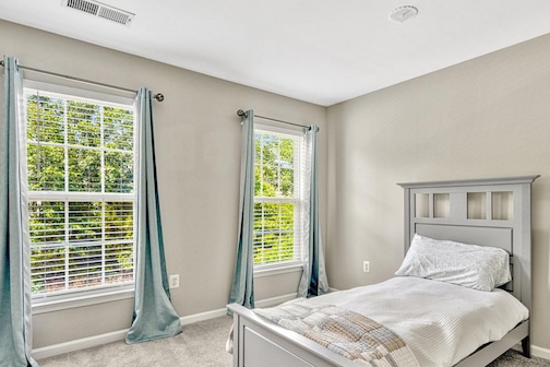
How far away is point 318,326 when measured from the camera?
1860 mm

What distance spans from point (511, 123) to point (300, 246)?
100 inches

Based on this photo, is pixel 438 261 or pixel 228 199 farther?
pixel 228 199

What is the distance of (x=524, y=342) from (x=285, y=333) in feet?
6.72

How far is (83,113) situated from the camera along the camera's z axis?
9.59ft

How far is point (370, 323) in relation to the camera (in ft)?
5.91

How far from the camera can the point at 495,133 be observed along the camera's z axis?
283 centimetres

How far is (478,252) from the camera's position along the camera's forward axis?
2575mm

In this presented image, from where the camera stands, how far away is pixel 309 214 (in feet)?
13.6

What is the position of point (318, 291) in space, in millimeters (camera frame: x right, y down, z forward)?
(537, 1325, 4154)

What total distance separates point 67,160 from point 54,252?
0.72 meters

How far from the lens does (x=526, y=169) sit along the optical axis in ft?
8.60

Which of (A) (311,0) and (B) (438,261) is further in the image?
(B) (438,261)

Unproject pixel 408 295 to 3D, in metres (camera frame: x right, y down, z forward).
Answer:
(0.94, 0.78, 2.32)

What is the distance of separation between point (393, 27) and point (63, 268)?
10.2ft

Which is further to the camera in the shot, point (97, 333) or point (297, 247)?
point (297, 247)

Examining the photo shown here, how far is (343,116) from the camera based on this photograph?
171 inches

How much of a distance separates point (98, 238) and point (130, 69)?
1.47m

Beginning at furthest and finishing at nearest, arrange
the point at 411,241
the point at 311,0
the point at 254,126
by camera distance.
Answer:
the point at 254,126 → the point at 411,241 → the point at 311,0

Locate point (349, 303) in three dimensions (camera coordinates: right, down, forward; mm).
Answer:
(500, 796, 2229)

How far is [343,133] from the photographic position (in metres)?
4.33

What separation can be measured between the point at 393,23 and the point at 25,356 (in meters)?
3.46

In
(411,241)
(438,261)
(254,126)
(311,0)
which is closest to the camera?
(311,0)
